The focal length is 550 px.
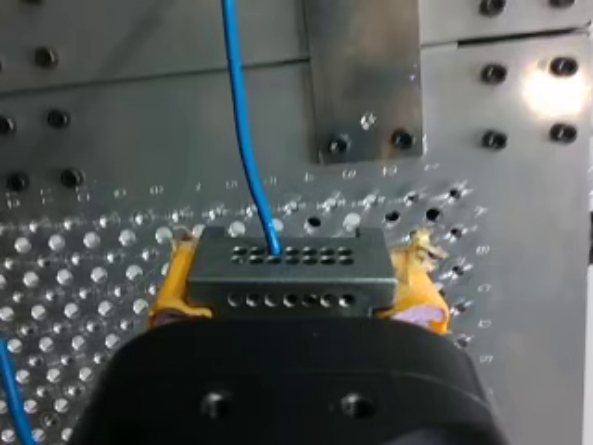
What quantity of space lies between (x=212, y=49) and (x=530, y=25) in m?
0.148

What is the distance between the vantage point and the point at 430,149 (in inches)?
10.66

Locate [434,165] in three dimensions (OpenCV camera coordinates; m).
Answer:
(0.067, -0.028, 0.272)

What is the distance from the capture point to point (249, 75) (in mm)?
272

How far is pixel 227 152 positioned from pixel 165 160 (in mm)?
33

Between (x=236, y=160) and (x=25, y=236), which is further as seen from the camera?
(x=25, y=236)

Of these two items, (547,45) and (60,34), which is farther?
(60,34)

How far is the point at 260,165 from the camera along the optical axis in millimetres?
282

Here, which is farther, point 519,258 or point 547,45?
point 519,258

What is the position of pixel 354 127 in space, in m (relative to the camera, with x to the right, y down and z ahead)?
(0.028, -0.046, 0.269)

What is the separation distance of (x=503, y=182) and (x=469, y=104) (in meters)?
0.041

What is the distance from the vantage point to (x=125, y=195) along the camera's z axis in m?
0.294

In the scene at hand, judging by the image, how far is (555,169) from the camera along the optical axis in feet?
0.876

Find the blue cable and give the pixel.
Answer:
(243,130)

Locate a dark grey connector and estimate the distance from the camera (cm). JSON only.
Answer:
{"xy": [288, 271], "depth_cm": 11.2}

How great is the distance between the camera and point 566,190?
269 millimetres

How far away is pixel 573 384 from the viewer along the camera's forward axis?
292 mm

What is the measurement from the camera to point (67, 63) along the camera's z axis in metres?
0.281

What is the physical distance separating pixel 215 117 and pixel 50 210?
106mm
